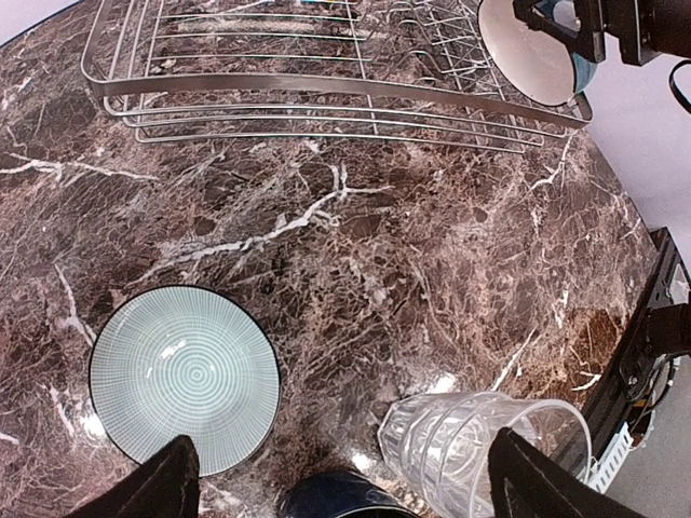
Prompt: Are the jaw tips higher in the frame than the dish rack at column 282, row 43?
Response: no

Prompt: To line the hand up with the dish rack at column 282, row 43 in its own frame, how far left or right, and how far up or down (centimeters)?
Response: 5.9 centimeters left and 15.4 centimeters up

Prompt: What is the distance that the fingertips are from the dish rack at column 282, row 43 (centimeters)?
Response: 36.5 centimeters

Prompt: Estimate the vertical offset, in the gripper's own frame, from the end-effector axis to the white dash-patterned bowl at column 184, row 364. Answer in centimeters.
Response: 5.0 centimeters down

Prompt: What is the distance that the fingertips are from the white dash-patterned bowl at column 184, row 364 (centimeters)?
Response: 14.2 centimeters

